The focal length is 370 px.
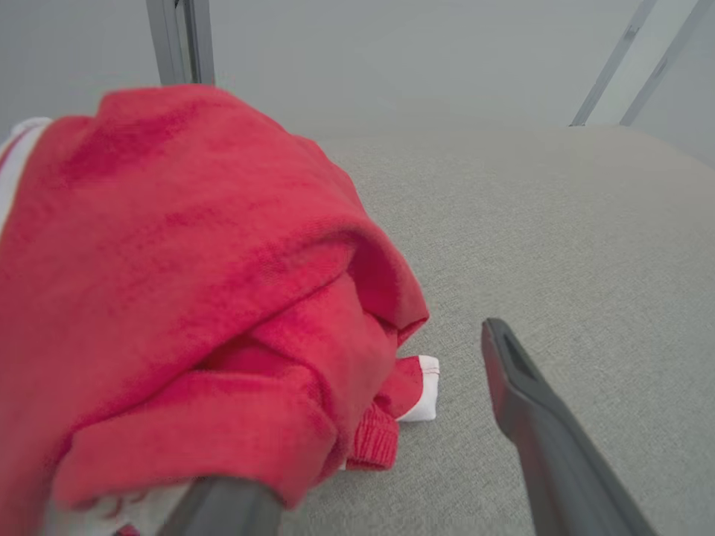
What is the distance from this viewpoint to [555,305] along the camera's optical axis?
25.2 cm

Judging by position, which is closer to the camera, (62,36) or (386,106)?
(62,36)

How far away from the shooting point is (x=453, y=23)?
0.653 metres

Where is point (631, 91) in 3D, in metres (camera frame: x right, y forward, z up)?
(0.739, 0.892, 0.481)

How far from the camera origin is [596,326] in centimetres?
24.4

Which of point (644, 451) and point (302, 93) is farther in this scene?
point (302, 93)

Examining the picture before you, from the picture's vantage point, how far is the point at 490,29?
697 millimetres

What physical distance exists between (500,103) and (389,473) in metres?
0.939

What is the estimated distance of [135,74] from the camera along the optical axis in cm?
49.8

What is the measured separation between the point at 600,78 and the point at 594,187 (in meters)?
0.881

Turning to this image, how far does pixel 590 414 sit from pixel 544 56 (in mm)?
927

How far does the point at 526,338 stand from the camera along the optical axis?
0.227 meters

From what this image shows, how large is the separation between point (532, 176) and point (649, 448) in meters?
0.279

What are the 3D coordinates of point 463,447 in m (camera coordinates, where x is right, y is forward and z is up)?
(0.052, 0.176, -0.089)

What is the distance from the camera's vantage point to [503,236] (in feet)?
0.983

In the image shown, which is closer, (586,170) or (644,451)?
(644,451)

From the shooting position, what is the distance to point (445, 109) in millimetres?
803
